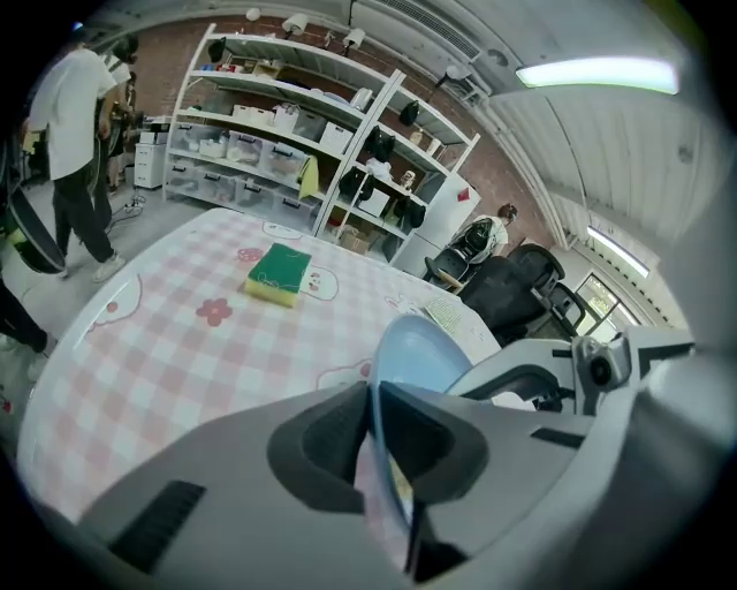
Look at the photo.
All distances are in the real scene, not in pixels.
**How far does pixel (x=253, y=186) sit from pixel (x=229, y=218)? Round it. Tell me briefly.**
Approximately 5 ft.

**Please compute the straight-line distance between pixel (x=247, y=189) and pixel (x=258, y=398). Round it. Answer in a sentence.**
That's roughly 6 ft.

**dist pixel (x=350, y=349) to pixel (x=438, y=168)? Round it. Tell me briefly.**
About 6 ft apart.

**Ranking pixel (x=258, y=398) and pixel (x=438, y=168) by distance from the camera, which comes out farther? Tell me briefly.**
pixel (x=438, y=168)

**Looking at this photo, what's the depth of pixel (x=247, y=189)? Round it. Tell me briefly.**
4 ft from the camera.

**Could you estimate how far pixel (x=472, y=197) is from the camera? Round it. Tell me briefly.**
Close to 5 ft.

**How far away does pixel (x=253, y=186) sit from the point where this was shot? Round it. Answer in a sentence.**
Pixel (x=253, y=186) sits about 4 ft away.

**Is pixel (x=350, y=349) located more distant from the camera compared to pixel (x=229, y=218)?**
no

